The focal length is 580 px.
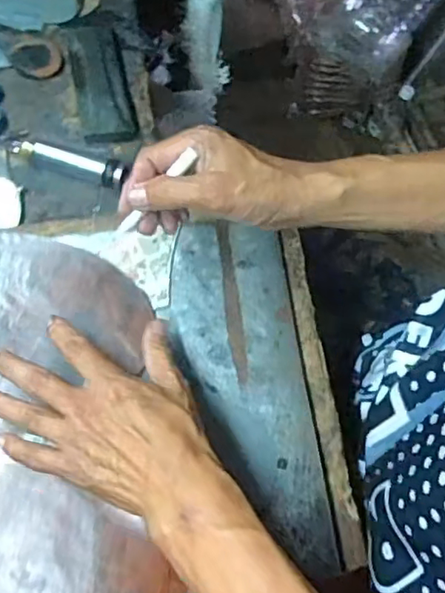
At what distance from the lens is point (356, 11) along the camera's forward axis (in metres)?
1.489

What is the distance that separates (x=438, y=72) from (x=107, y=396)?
1586mm

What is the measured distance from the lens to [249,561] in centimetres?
31.6

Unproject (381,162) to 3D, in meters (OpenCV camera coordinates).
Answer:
(0.108, -0.092, 0.394)

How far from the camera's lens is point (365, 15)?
4.911 ft

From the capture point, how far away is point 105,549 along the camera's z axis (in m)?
0.414

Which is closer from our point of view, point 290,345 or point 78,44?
point 290,345

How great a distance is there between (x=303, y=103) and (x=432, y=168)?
1.329 m

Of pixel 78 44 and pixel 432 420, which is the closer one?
pixel 432 420

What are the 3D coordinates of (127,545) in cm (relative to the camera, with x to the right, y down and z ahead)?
(-6.6, 16.9, 41.5)

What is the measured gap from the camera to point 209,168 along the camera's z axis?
0.389m

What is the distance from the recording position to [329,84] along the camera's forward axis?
159.1 centimetres

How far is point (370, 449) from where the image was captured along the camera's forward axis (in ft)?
1.370

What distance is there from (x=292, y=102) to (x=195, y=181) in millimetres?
1401

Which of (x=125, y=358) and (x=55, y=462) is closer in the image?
(x=55, y=462)

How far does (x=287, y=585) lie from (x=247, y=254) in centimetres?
25.8

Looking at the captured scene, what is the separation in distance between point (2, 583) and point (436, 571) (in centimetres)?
27.2

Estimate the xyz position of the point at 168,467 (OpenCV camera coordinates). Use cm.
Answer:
(-3.3, 10.0, 35.6)

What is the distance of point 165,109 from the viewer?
883 millimetres

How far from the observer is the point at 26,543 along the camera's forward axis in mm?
411

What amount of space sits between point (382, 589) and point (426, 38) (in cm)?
155.3

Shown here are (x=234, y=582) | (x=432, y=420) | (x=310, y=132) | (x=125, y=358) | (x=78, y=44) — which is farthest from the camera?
(x=310, y=132)

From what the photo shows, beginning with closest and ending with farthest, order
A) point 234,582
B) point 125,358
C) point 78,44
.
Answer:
point 234,582 → point 125,358 → point 78,44
